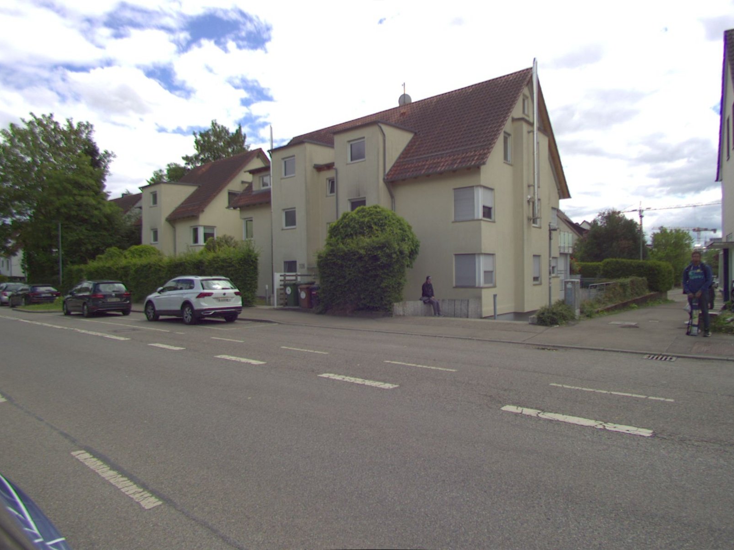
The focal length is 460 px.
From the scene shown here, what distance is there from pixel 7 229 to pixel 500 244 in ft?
125

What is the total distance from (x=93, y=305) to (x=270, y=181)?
10.9 metres

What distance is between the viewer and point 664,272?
92.0 feet

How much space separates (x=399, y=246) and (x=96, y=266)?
85.3 feet

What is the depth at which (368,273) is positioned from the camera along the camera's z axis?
16228 millimetres

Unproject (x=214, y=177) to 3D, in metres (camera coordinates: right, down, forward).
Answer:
(-12.26, -7.68, 37.37)

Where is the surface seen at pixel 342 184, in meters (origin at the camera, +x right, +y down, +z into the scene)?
(-1.16, -4.36, 22.56)

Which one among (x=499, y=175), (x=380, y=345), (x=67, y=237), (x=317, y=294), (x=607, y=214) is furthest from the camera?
(x=607, y=214)

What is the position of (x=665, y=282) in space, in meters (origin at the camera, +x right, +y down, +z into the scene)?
(18.87, 0.45, 28.30)

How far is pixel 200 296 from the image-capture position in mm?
15140

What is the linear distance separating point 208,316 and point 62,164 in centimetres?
3164

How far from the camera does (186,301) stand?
15757mm

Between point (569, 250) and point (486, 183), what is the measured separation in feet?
38.6

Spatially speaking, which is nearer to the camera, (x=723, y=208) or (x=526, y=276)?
(x=526, y=276)

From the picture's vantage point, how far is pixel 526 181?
21297mm

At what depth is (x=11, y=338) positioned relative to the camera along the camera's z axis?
1269 centimetres

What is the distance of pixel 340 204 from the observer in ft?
74.6

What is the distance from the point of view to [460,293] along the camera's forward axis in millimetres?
19548

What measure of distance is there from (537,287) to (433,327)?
1125cm

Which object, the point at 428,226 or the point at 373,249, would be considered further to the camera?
the point at 428,226

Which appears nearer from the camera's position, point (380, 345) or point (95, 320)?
point (380, 345)

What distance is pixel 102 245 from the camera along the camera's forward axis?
129ft

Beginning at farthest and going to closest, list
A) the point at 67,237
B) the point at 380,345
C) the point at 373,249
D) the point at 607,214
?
1. the point at 607,214
2. the point at 67,237
3. the point at 373,249
4. the point at 380,345
